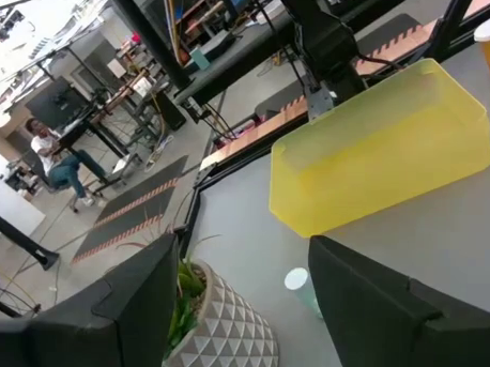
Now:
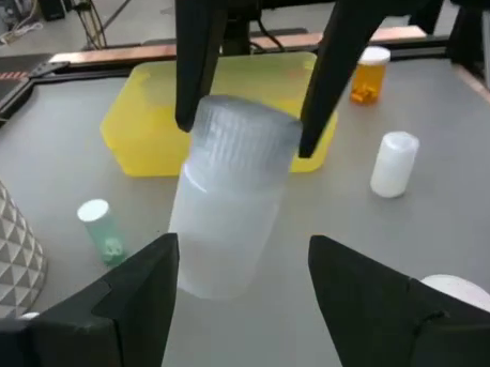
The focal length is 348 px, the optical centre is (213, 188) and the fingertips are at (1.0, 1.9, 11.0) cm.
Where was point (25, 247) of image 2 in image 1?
[257, 324]
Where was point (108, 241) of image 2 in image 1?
[315, 300]
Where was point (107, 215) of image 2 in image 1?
[308, 279]
